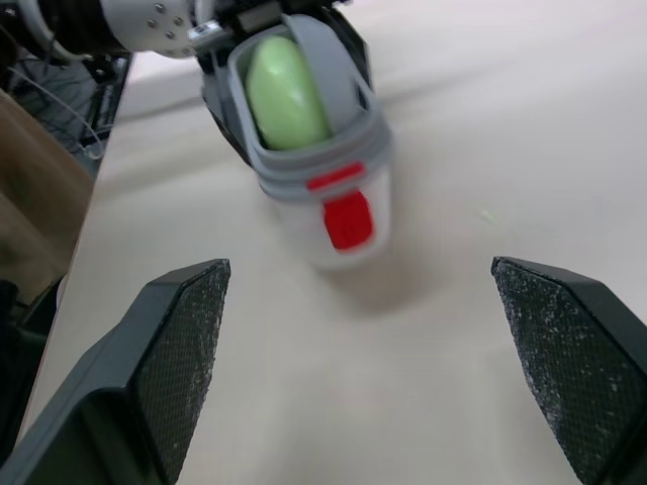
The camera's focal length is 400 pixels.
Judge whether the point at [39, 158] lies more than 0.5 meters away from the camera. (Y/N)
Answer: Y.
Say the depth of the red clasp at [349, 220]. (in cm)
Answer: About 12.9 centimeters.
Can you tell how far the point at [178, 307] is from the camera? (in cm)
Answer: About 6.9 centimeters.
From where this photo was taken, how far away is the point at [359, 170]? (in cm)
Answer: About 11.8 centimeters.
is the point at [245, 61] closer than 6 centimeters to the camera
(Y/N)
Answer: N.
